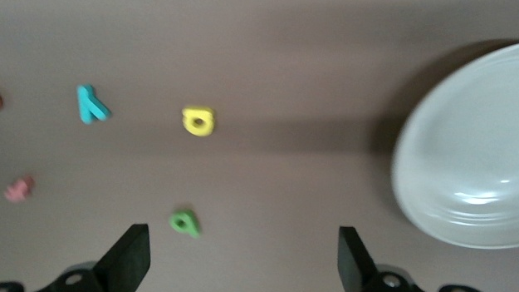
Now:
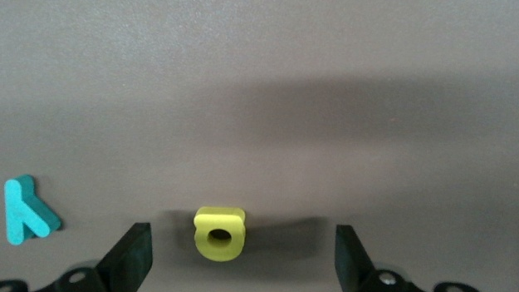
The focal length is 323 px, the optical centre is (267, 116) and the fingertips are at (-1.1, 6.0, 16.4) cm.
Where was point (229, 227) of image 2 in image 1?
[204, 118]
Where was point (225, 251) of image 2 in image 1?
[201, 130]
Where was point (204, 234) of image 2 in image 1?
[188, 119]
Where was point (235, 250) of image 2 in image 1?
[208, 131]
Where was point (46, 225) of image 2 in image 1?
[103, 113]
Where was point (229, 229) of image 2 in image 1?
[204, 118]
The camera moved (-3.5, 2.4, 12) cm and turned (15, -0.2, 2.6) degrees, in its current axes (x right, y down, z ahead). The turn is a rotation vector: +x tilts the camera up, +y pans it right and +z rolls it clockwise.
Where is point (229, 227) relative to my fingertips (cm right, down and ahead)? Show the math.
In image 1: (204, 118)
Lens distortion: small
Without the rotation = (204, 118) rotated by (-15, 0.2, -2.6) degrees = (205, 208)
Disparity in x = 205 − 229 = -24 px
Pixels from centre = 205 − 267 = -62 px
Depth = (focal length × move right − pixels from centre × move ahead) / disparity = (323 × (-3.5) − (-62) × 12) / (-24) = (-1130.5 − (-744)) / (-24) = -386.5 / (-24) = 16.1 cm
Right of the camera = (x − centre x) × depth / focal length = (229 − 267) × 16.1 / 323 = -1.9 cm
Down from the camera = (y − centre y) × depth / focal length = (227 − 116) × 16.1 / 323 = 5.5 cm
From the fingertips = (right, down, depth) − fingertips = (-1.9, 5.5, 16.1) − (-1.1, 6.0, 16.4) = (-0.8, -0.5, -0.3) cm
Between the fingers? yes
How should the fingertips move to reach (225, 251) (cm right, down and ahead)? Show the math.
In image 1: (201, 130)
Lens distortion: small
Without the rotation = (201, 130) rotated by (-15, 0.2, -2.6) degrees = (202, 221)
Disparity in y = 221 − 251 = -30 px
Pixels from centre = 221 − 116 = 105 px
Depth = (focal length × move down − pixels from centre × move ahead) / disparity = (323 × 2.4 − 105 × 12) / (-30) = (775.2 − 1260) / (-30) = -484.8 / (-30) = 16.2 cm
Right of the camera = (x − centre x) × depth / focal length = (225 − 267) × 16.2 / 323 = -2.1 cm
Down from the camera = (y − centre y) × depth / focal length = (251 − 116) × 16.2 / 323 = 6.8 cm
From the fingertips = (right, down, depth) − fingertips = (-2.1, 6.8, 16.2) − (-1.1, 6.0, 16.4) = (-1.0, 0.8, -0.2) cm
Between the fingers? yes
